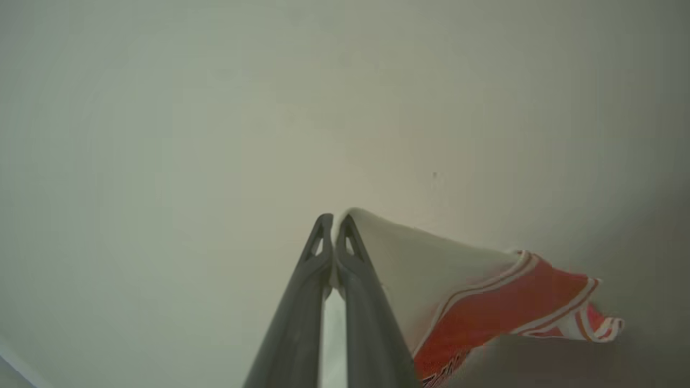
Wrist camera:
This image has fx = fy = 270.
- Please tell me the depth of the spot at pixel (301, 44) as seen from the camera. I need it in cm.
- Approximately 37.5 cm
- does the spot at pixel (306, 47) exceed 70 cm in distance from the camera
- No
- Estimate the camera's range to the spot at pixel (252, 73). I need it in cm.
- Approximately 38.1 cm
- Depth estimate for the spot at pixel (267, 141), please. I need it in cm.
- Approximately 39.6 cm
